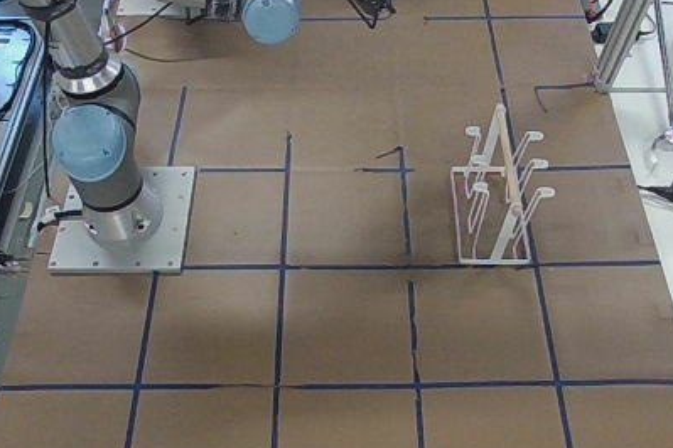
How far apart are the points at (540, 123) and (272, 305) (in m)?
0.718
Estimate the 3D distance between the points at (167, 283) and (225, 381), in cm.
23.2
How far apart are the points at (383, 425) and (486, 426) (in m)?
0.169
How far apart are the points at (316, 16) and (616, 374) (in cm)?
110.3
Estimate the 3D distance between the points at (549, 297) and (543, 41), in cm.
71.2
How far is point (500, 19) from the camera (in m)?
1.528
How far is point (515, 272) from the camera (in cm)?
116.8
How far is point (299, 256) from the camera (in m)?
1.186
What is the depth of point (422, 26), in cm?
151.7
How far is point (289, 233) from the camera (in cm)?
121.9
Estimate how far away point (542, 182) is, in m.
1.272
